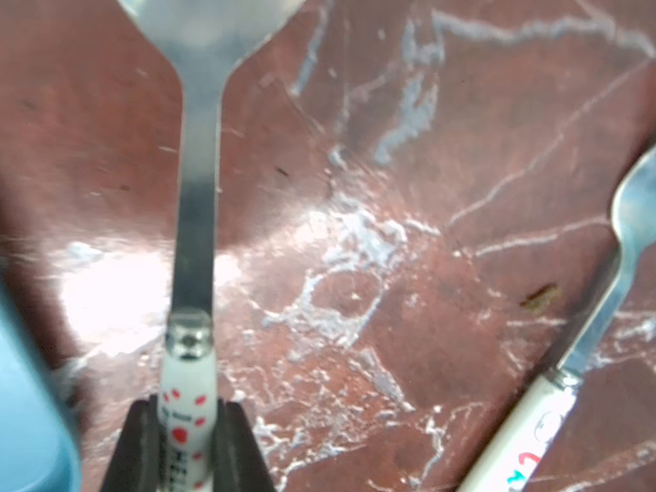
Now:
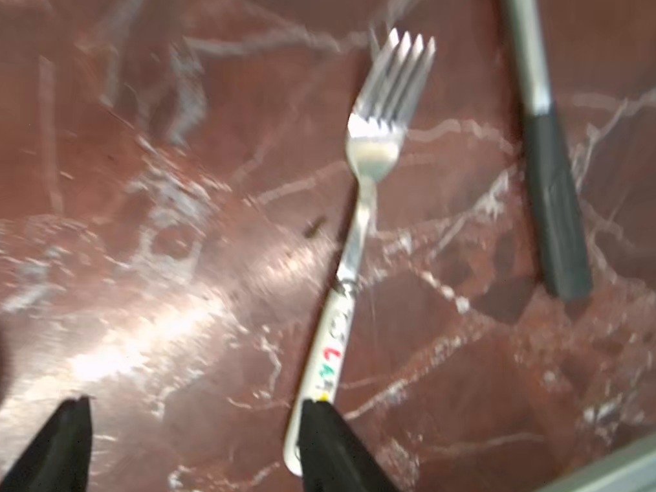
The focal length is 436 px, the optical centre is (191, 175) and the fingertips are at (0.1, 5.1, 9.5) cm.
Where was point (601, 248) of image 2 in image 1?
out of view
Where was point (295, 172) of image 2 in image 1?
[534, 222]
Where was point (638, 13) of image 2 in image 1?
out of view
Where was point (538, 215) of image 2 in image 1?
out of view
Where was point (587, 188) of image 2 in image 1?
out of view
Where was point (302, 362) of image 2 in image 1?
[473, 452]
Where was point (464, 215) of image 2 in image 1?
out of view
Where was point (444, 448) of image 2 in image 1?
out of view
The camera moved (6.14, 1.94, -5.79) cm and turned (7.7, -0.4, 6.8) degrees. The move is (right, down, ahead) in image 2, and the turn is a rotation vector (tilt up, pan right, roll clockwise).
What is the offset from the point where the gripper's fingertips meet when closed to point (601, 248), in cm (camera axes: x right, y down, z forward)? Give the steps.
Match in image 1: out of view, so can't triangulate
Estimated depth ≈ 19.9 cm
Right of the camera ≈ 18.8 cm
Down from the camera ≈ 3.1 cm
Offset = (right, down, depth) - fingertips = (18.8, 3.1, 19.9) - (0.1, 5.1, 9.5) = (18.7, -2.0, 10.4) cm
Between the fingers? no
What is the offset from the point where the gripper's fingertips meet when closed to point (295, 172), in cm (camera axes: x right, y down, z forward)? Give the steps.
Match in image 1: (534, 222)
Lens distortion: small
With the camera's turn undone = (534, 222) rotated by (-7.7, 0.4, -6.8) degrees = (552, 240)
Shift in x = 552 - 295 = 257 px
Pixels from centre = 552 - 191 = 361 px
Depth = (focal length × move right - pixels from centre × move ahead) / shift = (436 × 6.14 - 361 × (-5.79)) / 257 = (2677.04 - (-2090.19)) / 257 = 4767.23 / 257 = 18.5 cm
Right of the camera = (x - centre x) × depth / focal length = (295 - 191) × 18.5 / 436 = 4.4 cm
Down from the camera = (y - centre y) × depth / focal length = (172 - 175) × 18.5 / 436 = -0.1 cm
Offset = (right, down, depth) - fingertips = (4.4, -0.1, 18.5) - (0.1, 5.1, 9.5) = (4.3, -5.2, 9.0) cm
Between the fingers? no
